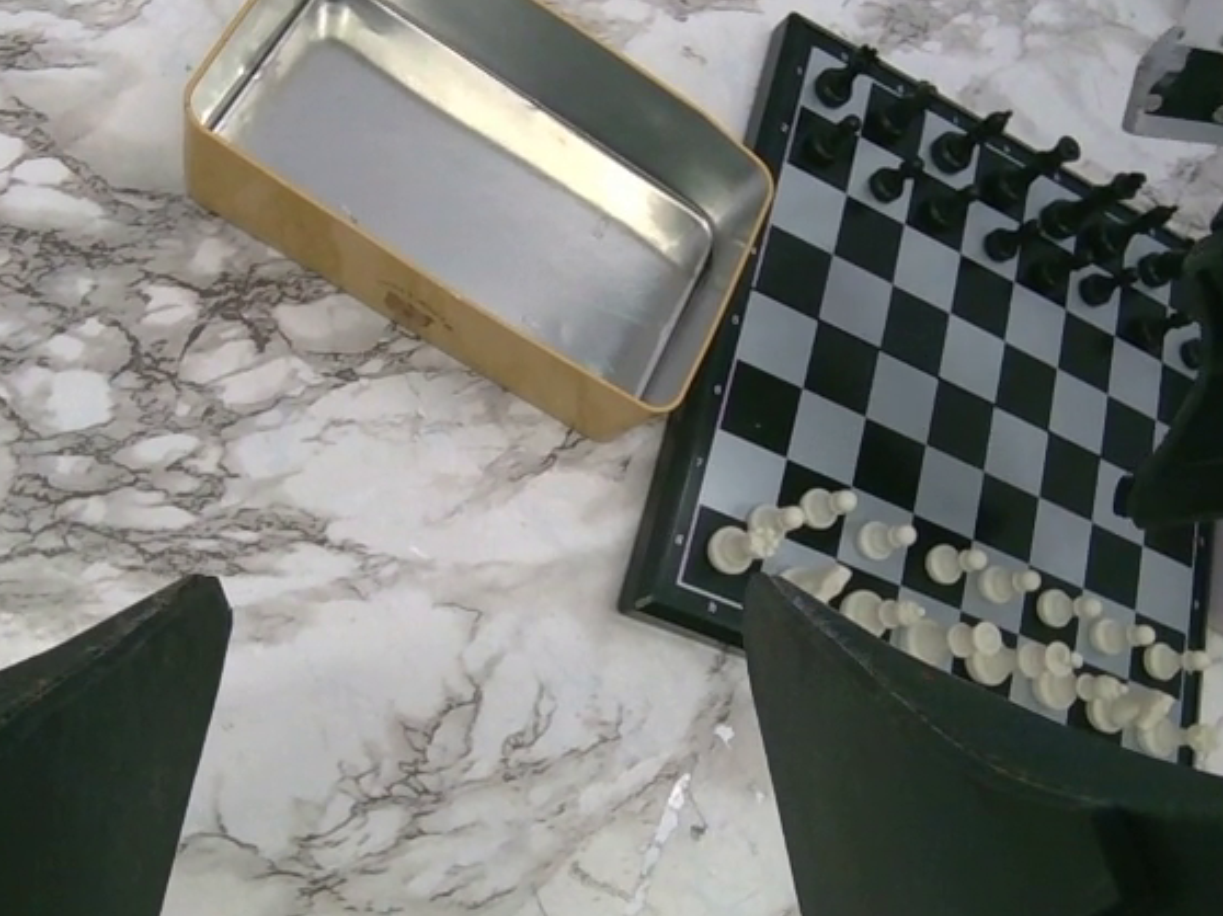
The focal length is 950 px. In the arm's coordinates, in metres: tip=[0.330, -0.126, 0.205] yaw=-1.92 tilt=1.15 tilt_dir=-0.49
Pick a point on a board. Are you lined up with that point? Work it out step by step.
Board: pixel (910, 382)
Spot straight below the gripper: (328, 667)
Error right in the image ≈ 0.238 m
Error up in the image ≈ 0.122 m
Image right, in the arm's axes = (cos(yaw), sin(yaw)) = (cos(-1.92), sin(-1.92)) = (-0.342, -0.940)
Image up, in the arm's axes = (-sin(yaw), cos(yaw)) = (0.940, -0.342)
Move = error right * image right + error up * image up = 0.238 * (-0.342, -0.940) + 0.122 * (0.940, -0.342) = (0.033, -0.265) m
Target = tip + move = (0.330, -0.126) + (0.033, -0.265) = (0.363, -0.391) m
Length of the move = sqrt(0.033^2 + (-0.265)^2) = 0.267 m
Lined up (within 0.02 m)? 0.267 >= 0.02, so no
